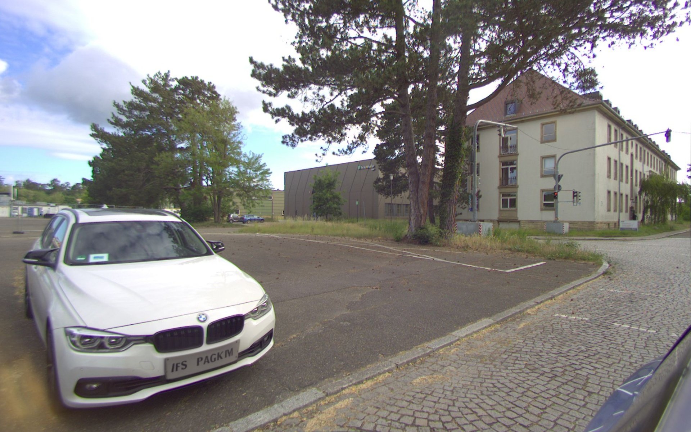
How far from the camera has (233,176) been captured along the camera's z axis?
1517 inches

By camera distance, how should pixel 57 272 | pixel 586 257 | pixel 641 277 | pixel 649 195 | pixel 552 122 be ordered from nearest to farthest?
pixel 57 272, pixel 641 277, pixel 586 257, pixel 552 122, pixel 649 195

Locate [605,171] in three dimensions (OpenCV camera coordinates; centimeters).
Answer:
(2674, -396, 3614)

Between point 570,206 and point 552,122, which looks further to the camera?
point 552,122

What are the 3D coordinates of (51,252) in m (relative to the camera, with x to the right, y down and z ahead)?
(-2.84, 0.38, 3.51)

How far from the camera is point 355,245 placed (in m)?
14.2

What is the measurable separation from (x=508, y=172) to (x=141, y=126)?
145 feet

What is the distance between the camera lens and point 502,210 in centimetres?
4123

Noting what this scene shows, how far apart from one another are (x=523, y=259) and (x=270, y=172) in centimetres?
3402

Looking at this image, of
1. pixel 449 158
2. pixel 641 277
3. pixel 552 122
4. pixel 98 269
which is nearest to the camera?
pixel 98 269

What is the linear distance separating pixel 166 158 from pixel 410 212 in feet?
104

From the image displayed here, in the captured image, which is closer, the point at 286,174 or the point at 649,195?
the point at 649,195

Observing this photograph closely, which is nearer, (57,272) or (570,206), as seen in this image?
(57,272)

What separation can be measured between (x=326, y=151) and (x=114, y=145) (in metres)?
37.0

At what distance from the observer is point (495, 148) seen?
137 ft

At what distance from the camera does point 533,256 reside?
38.5 ft

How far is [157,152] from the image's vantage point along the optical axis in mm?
44079

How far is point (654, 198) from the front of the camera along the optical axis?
4614cm

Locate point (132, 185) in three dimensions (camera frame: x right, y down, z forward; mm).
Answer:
(-22768, -2796, 39042)

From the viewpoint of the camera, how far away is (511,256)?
11.7 meters

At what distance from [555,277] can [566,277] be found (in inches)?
10.8

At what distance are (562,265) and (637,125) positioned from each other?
185ft

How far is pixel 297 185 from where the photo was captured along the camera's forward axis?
2865 inches
